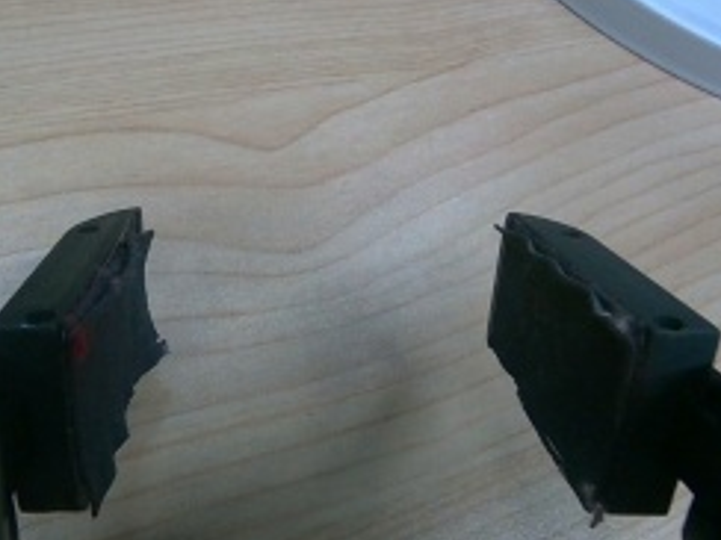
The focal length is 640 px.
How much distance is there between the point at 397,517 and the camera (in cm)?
11.1

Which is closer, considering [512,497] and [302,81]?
[512,497]

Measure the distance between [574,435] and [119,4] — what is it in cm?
13.3

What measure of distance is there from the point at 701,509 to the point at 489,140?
0.323 ft

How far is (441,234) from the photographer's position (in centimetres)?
14.0

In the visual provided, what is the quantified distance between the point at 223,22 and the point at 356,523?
115mm

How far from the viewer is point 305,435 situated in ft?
0.370

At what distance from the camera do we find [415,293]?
0.432ft

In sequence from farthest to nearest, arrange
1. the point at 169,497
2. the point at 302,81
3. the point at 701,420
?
the point at 302,81, the point at 169,497, the point at 701,420

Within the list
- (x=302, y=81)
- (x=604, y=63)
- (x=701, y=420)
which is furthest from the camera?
(x=604, y=63)

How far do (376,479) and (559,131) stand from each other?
97mm

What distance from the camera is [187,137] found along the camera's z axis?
0.133 metres

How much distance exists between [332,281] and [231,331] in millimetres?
23

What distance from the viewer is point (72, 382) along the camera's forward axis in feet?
0.207

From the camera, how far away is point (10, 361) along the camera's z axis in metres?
0.062

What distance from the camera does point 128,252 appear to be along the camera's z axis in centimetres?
8.1

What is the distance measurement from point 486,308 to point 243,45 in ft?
0.269

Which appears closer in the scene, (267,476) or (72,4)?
(267,476)

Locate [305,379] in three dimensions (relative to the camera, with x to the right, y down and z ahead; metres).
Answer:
(-0.010, 0.020, 0.117)

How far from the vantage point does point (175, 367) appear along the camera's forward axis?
11.1cm

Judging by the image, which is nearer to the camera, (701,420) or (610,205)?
(701,420)

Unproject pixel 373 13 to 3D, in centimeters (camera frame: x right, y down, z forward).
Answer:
(0.3, -6.7, 16.6)

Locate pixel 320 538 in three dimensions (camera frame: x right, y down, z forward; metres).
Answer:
(-0.007, 0.044, 0.106)
